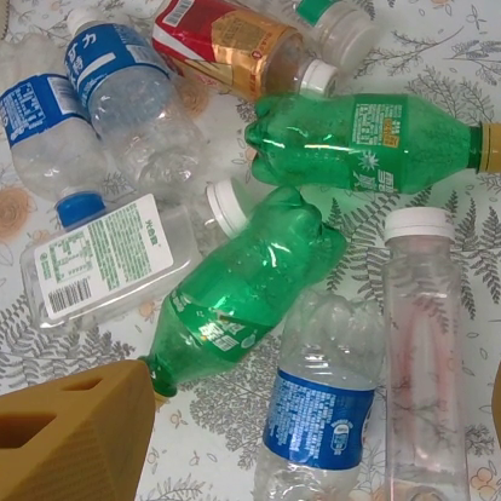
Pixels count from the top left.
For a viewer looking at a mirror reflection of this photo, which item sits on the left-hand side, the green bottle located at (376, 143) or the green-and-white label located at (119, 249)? the green bottle
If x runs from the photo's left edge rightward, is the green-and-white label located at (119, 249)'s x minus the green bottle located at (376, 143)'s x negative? yes
